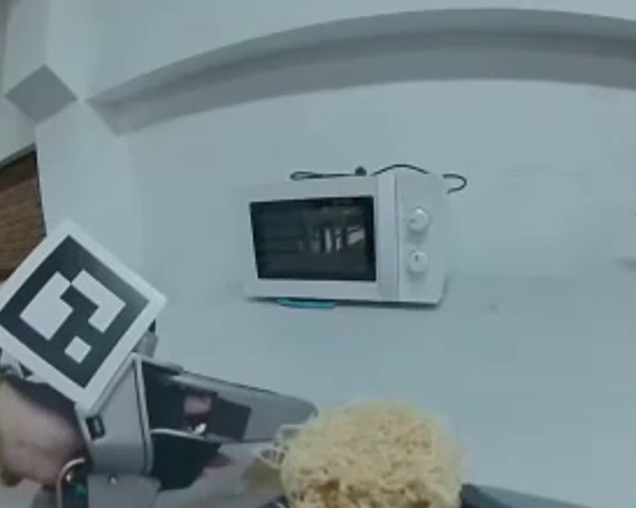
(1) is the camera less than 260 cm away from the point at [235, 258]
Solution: yes
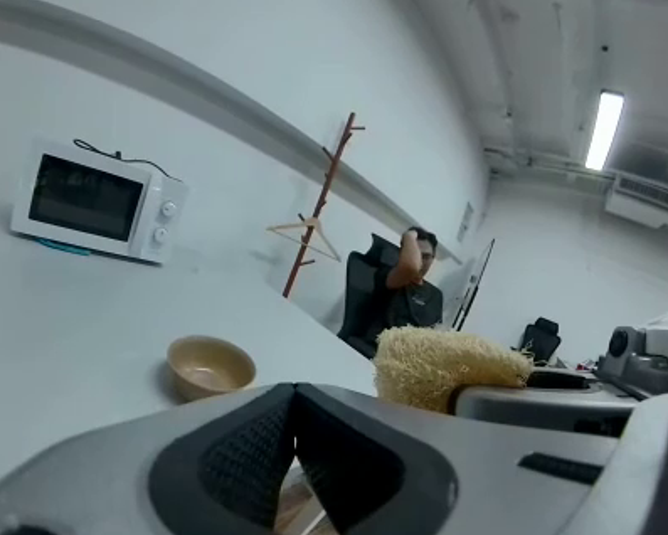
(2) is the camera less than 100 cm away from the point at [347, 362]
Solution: yes
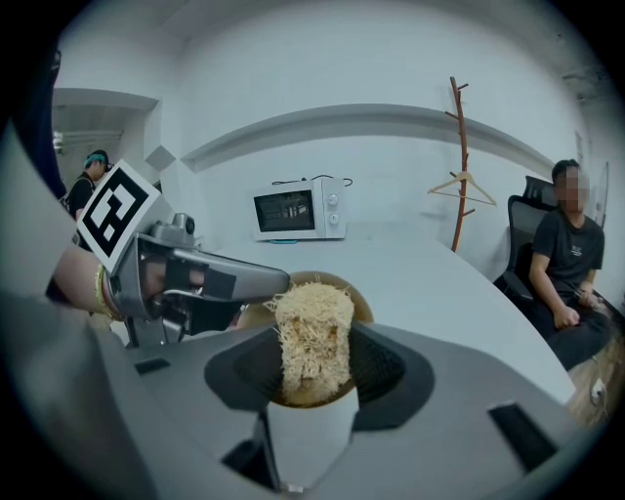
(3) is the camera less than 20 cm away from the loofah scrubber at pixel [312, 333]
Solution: yes
